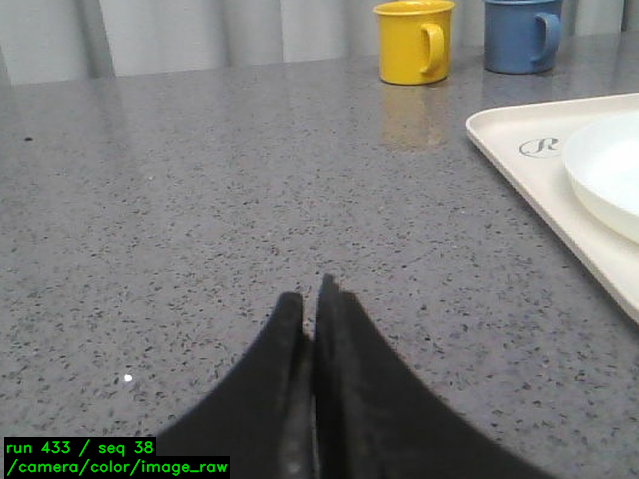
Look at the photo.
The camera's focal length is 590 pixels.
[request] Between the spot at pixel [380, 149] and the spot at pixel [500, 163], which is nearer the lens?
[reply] Going with the spot at pixel [500, 163].
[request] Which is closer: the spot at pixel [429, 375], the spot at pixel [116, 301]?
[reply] That would be the spot at pixel [429, 375].
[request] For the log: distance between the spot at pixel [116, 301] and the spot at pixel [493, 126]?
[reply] Roughly 0.29 m in a straight line.
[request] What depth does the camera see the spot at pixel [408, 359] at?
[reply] Looks like 0.22 m.
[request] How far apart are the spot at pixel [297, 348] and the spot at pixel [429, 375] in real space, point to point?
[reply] ~0.13 m
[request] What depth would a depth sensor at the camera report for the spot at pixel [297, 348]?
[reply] 0.10 m.
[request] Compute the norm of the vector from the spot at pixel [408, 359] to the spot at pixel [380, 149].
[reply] Somewhere around 0.22 m.
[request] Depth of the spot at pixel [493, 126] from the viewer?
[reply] The camera is 0.43 m from the spot at pixel [493, 126].
